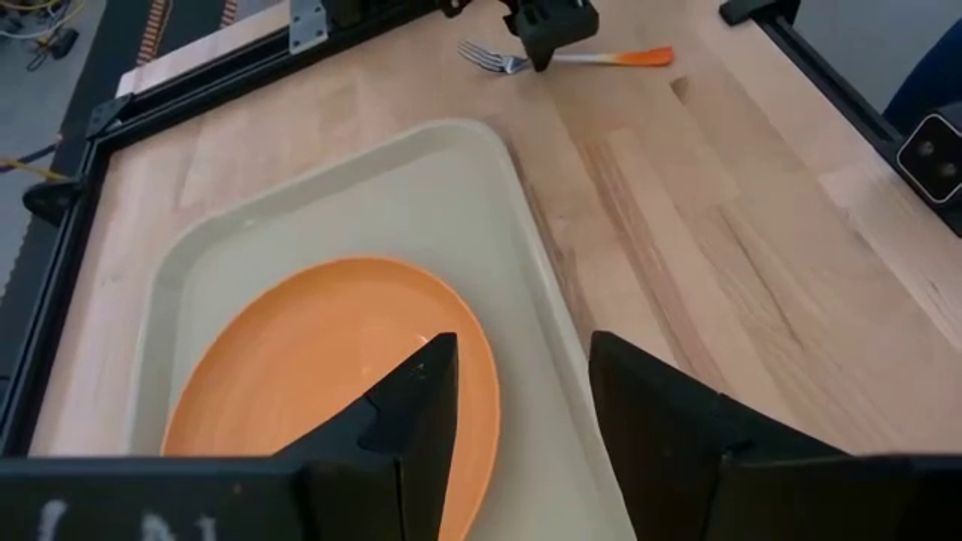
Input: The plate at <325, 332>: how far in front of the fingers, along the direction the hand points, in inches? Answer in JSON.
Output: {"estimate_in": 9.9}
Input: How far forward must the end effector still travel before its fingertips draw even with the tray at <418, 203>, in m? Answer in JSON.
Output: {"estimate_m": 0.337}
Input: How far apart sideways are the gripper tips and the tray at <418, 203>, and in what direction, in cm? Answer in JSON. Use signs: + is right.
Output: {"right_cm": -7.1}
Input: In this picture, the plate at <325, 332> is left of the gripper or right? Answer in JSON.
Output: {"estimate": "left"}
